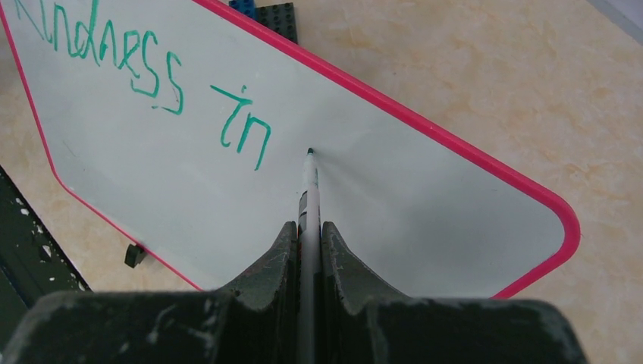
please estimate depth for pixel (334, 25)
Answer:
16.8 in.
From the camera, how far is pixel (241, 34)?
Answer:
7.0 in.
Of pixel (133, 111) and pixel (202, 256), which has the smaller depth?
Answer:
Pixel (133, 111).
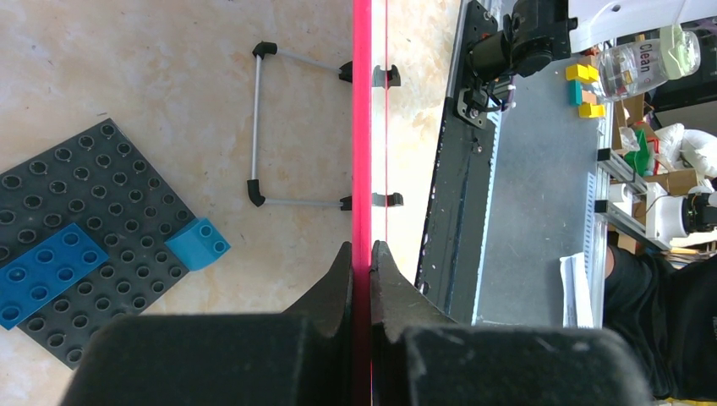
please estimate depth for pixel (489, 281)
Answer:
21.9 in.
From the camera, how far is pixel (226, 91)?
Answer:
13.1 in.
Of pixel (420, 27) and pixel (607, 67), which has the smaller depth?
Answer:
Pixel (420, 27).
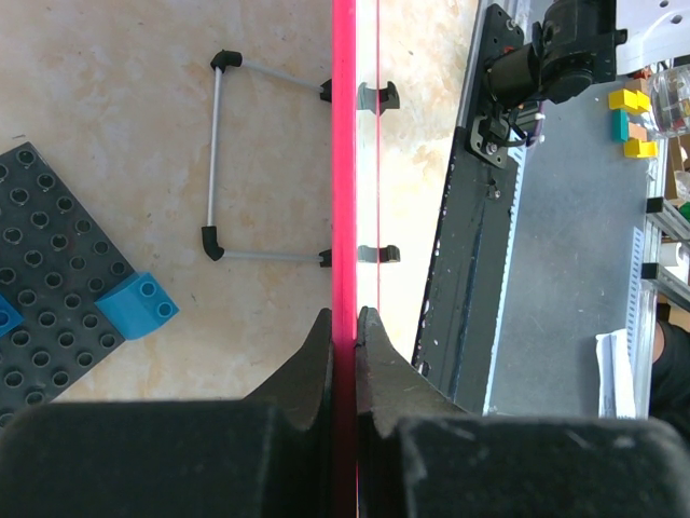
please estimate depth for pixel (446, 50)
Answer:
20.6 in.
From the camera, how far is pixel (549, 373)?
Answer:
24.2 in.
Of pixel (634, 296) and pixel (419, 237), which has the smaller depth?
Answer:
Pixel (419, 237).
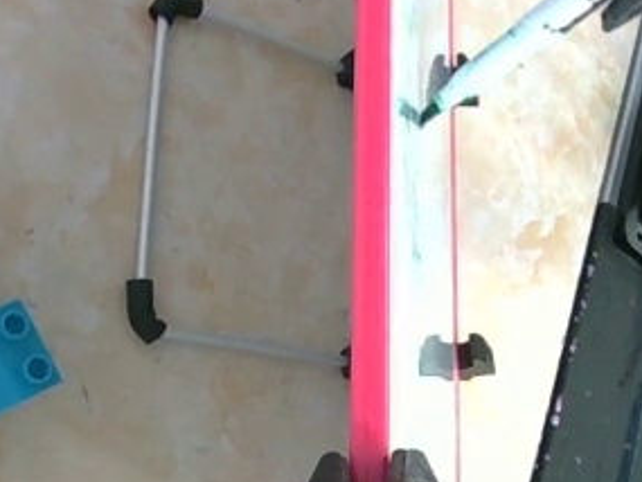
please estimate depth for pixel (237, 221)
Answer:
17.0 in.
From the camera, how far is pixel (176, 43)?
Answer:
17.3 in.
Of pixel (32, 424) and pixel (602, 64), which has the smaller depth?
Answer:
Pixel (32, 424).
